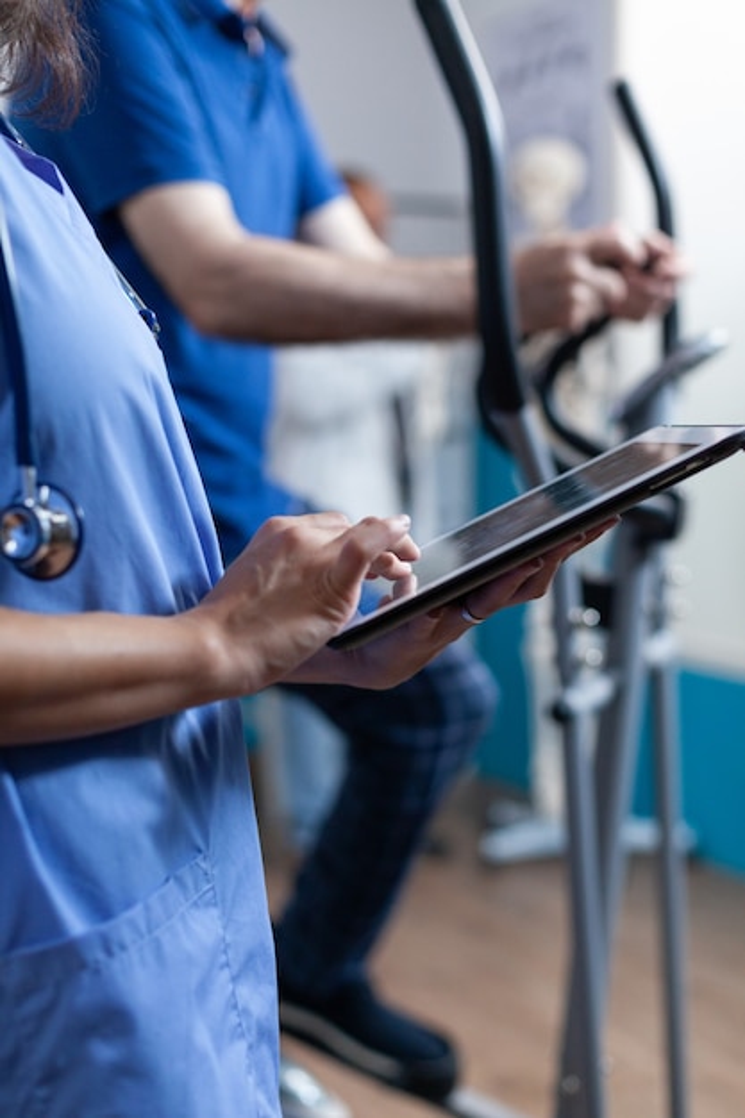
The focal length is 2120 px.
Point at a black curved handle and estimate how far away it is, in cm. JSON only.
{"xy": [656, 190], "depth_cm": 259.7}
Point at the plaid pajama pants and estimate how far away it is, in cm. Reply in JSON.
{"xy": [379, 809], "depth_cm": 265.8}
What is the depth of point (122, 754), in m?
1.621
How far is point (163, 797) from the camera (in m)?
1.633
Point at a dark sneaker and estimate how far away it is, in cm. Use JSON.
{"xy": [372, 1040], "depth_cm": 265.4}
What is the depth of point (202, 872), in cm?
164.1
